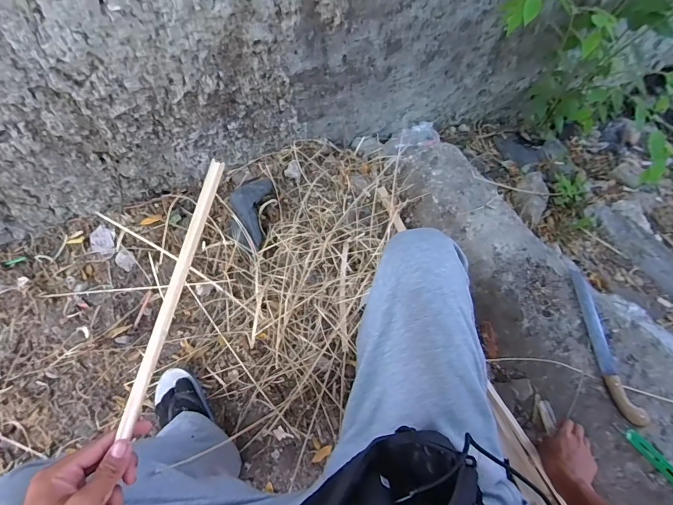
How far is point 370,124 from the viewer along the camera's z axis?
1160 millimetres

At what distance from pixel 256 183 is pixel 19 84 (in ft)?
1.56

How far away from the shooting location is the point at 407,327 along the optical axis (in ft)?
1.65

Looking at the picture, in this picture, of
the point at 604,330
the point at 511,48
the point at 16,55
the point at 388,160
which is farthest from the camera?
the point at 511,48

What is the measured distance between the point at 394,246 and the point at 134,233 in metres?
0.68

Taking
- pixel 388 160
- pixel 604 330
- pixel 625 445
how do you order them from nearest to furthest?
pixel 625 445 < pixel 604 330 < pixel 388 160

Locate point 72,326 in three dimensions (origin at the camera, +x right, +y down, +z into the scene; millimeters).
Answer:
(-589, 164, 853)

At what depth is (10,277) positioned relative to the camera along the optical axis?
859 mm

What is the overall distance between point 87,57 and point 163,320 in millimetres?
536

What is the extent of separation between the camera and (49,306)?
85.2 cm

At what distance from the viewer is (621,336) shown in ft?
2.64

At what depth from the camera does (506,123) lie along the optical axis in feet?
4.91

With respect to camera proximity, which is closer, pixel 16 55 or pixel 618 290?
pixel 16 55

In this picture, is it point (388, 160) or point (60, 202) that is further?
point (388, 160)

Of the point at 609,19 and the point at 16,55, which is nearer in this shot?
the point at 16,55

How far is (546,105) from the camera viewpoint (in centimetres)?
139.4

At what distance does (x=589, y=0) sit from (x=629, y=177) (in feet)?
2.06

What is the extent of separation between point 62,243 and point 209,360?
17.55 inches

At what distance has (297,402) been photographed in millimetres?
833

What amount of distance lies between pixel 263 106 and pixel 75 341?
685 millimetres

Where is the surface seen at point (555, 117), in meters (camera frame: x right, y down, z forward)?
(0.810, -0.500, 1.410)

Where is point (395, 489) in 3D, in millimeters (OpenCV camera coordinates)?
(63, 255, 411)

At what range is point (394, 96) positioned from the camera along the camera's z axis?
1115 millimetres
